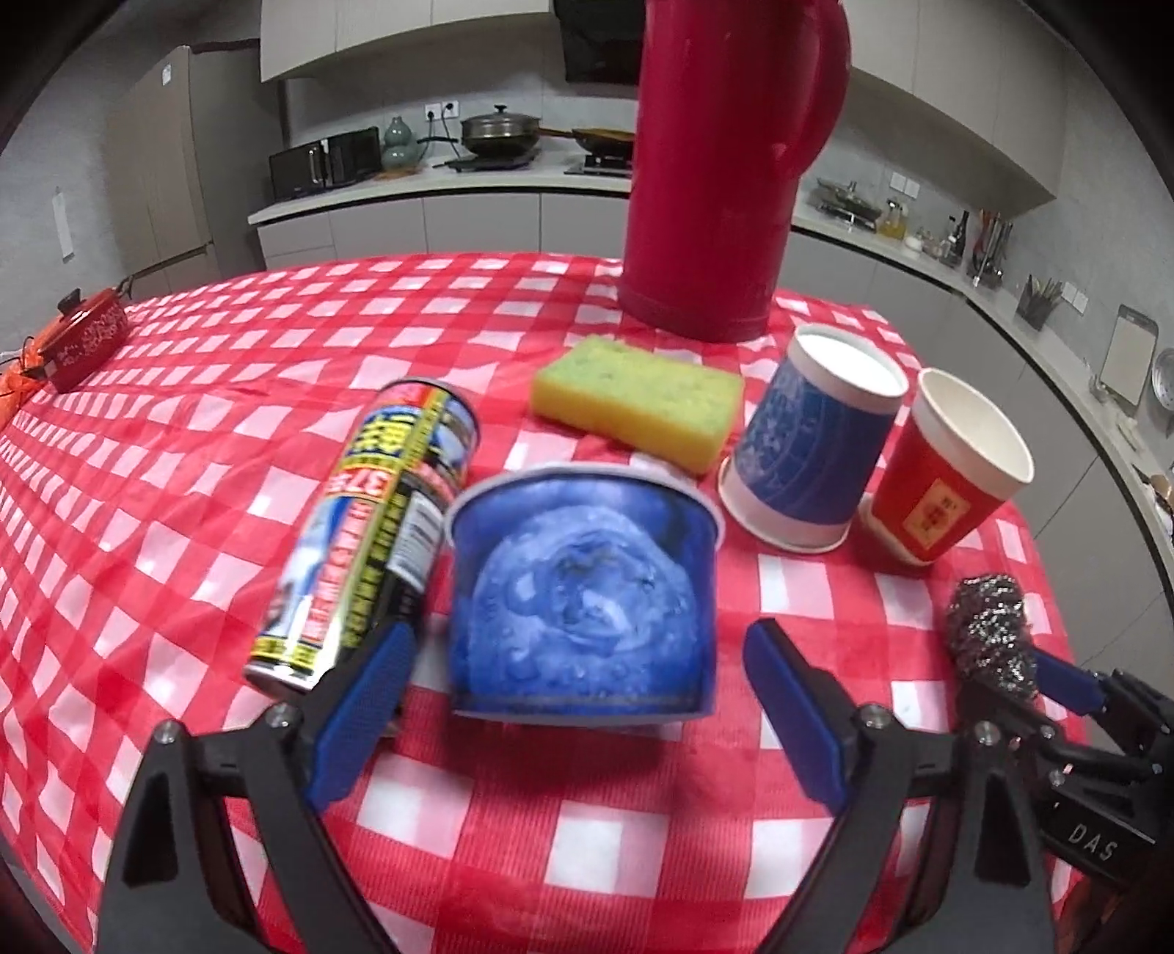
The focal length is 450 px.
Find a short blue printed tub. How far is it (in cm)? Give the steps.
Position in the image: (580, 587)
Edge pixels: (581, 726), (585, 462)
Apparent span = sqrt((585 - 581)^2 + (726 - 462)^2) = 264 px
Physical span ≈ 5.6 cm
Depth = focal length * physical span / apparent span = 450 * 5.6 / 264 = 9.5 cm
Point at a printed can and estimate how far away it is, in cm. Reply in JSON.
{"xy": [367, 528], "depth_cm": 12.4}
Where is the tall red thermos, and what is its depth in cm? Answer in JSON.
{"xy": [719, 169], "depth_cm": 21.9}
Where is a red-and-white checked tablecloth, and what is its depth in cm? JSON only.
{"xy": [587, 844], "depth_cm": 10.8}
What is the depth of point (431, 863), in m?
0.099
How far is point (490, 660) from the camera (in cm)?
8.9
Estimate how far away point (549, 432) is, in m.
0.230
